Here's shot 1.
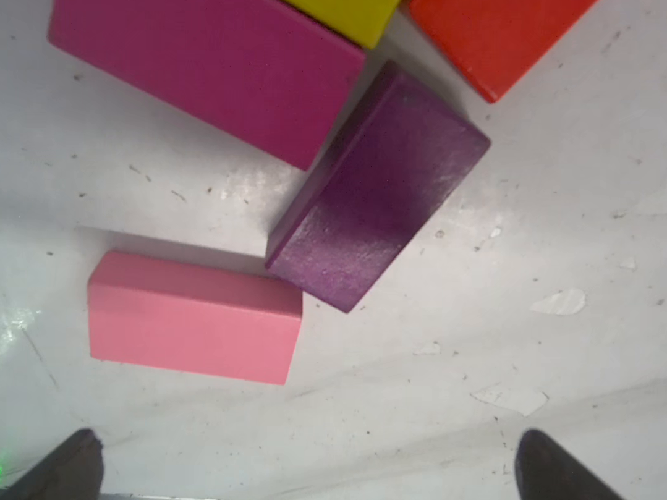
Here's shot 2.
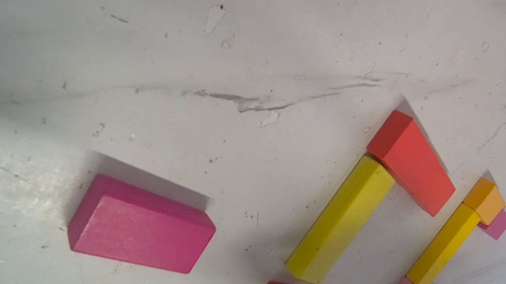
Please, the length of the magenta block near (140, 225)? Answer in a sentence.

Along its longest axis, the magenta block near (140, 225) measures 61 millimetres.

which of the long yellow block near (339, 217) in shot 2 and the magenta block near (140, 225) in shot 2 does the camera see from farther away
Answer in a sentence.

Of the two, the long yellow block near (339, 217) in shot 2 and the magenta block near (140, 225) in shot 2, the farther is the long yellow block.

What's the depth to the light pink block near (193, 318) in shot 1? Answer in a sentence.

The camera sees the light pink block near (193, 318) in shot 1 at a depth of 119 millimetres.

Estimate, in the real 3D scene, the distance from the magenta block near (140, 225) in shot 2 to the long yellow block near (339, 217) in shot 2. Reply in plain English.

Straight-line distance, the magenta block near (140, 225) in shot 2 to the long yellow block near (339, 217) in shot 2: 131 millimetres.

